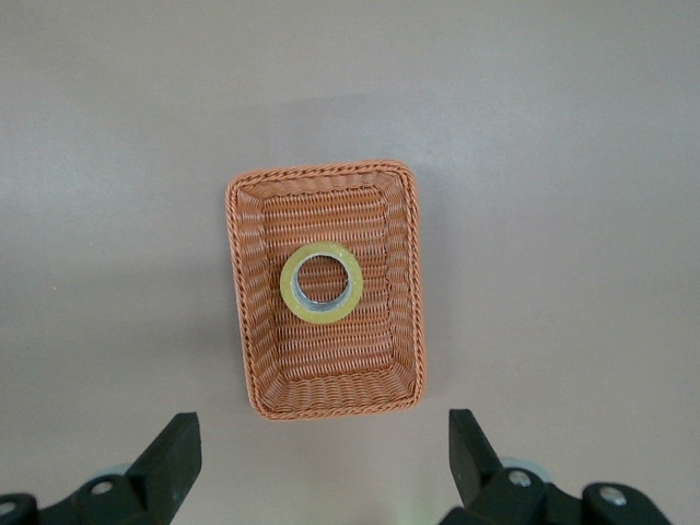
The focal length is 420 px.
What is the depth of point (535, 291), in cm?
62.0
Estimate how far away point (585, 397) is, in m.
0.644
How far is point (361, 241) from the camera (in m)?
0.605
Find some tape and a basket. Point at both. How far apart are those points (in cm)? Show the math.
Tape: at (314, 312), depth: about 57.5 cm
Basket: at (358, 363), depth: about 63.9 cm
Offset in the image plane: about 10.4 cm
Depth offset = 63.9 - 57.5 = 6.4 cm
Straight-line distance = sqrt(offset in the image plane^2 + depth offset^2) = sqrt(10.4^2 + 6.4^2) = 12.2 cm
